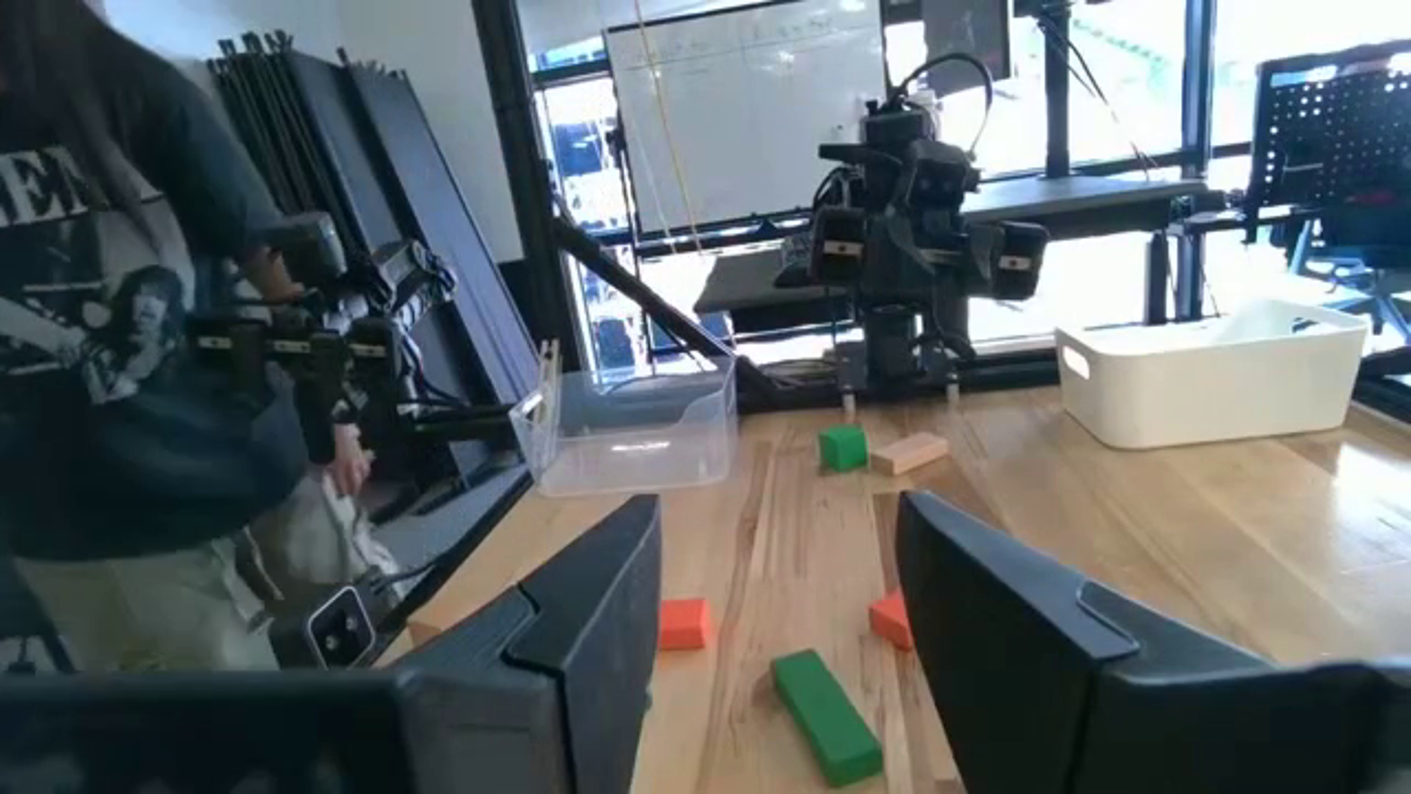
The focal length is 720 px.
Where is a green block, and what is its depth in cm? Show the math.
Location: (821, 706)
Edge pixels: (804, 729), (850, 703)
Apparent size = √((850 − 804)² + (729 − 703)²) = 53 px
Real size ≈ 2.5 cm
Depth = focal length × real size ÷ apparent size = 720 × 2.5 ÷ 53 = 34.0 cm
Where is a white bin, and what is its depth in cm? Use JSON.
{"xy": [1246, 376], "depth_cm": 54.6}
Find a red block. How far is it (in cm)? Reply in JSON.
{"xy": [684, 614], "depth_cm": 42.1}
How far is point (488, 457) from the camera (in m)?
0.870
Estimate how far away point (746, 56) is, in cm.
305.0
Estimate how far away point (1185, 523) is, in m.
0.466
